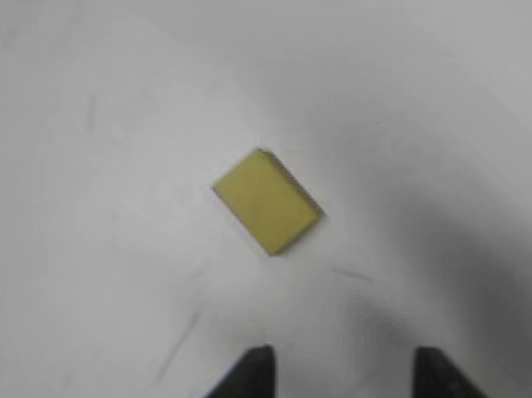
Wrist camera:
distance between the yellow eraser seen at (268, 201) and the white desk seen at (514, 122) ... 8.9 centimetres.
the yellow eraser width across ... 3.2 centimetres.
